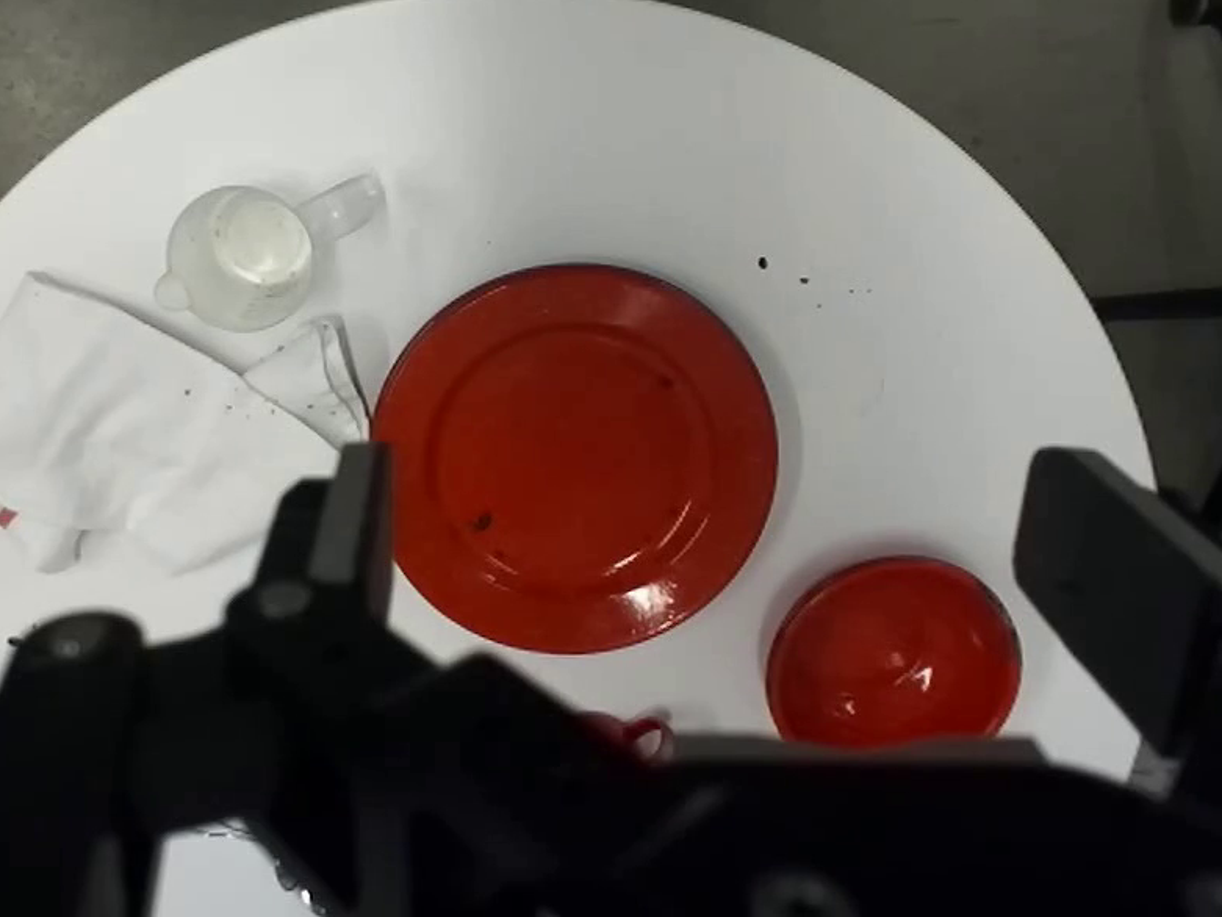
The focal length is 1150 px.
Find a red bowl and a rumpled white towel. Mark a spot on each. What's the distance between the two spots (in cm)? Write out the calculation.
Red bowl: pixel (892, 653), depth ~ 76.7 cm
Rumpled white towel: pixel (125, 418), depth ~ 74.9 cm
Gap across the image ~ 53.0 cm
Depth gap = 76.7 - 74.9 = 1.8 cm
Distance = sqrt(gap across the image**2 + depth gap**2) = sqrt(53.0**2 + 1.8**2) = 53.0 cm
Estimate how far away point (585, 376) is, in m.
0.712
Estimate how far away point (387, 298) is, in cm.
73.3
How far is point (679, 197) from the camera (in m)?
0.717
